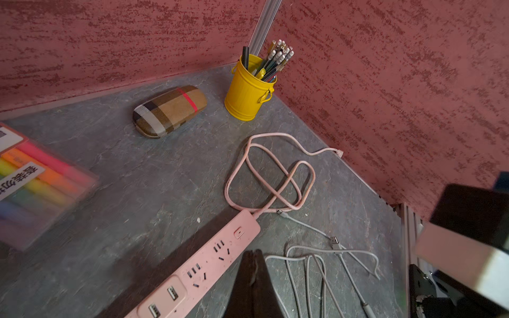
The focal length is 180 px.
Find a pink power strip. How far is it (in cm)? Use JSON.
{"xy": [177, 295], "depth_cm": 17.4}
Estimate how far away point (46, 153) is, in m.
0.24
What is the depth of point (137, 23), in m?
0.32
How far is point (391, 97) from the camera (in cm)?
50.3
